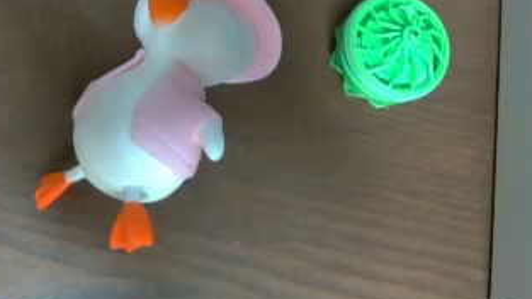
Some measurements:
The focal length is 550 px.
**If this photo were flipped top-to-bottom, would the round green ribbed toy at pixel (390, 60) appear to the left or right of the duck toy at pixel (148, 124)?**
Right.

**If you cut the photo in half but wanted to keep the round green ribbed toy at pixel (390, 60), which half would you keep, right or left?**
Right.

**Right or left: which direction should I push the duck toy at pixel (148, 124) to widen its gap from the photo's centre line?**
Left.

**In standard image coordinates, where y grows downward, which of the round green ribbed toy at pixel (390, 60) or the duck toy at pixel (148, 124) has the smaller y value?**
The round green ribbed toy.

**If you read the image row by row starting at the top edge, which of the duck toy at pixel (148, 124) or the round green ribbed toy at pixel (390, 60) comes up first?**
The round green ribbed toy.

